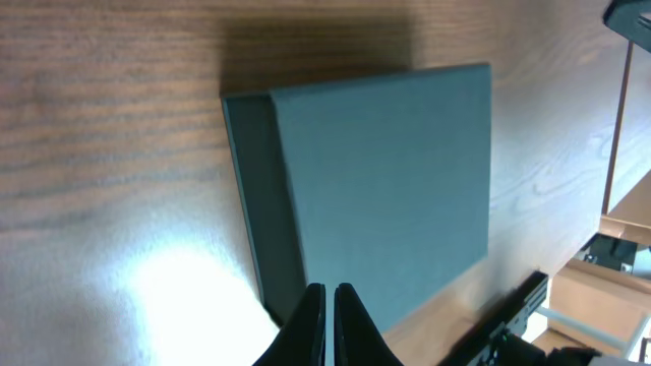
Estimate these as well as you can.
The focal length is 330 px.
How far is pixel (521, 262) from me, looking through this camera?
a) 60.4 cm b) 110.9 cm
a

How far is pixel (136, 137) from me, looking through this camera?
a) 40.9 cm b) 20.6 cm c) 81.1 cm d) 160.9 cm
b

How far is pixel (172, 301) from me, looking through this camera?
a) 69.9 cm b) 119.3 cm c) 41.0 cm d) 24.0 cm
d

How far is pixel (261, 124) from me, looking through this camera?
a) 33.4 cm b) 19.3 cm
b

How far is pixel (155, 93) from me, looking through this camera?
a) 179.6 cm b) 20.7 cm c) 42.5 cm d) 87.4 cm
b

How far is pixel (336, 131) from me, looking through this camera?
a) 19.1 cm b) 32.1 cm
a

